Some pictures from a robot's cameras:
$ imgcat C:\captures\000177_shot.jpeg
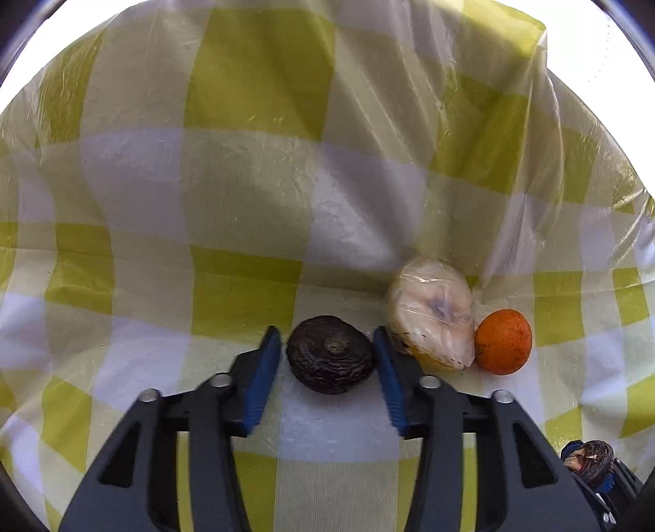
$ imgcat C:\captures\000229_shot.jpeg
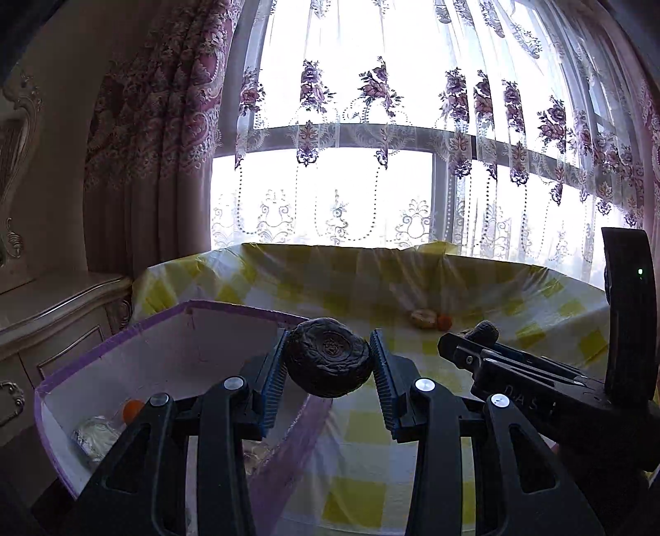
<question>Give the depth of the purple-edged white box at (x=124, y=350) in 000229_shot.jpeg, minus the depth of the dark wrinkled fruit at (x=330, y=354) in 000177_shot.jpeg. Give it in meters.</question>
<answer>0.142 metres</answer>
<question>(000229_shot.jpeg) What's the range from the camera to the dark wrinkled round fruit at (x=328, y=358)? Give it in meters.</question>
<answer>About 0.101 metres</answer>
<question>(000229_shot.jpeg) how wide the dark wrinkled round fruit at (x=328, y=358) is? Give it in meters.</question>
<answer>About 0.039 metres</answer>
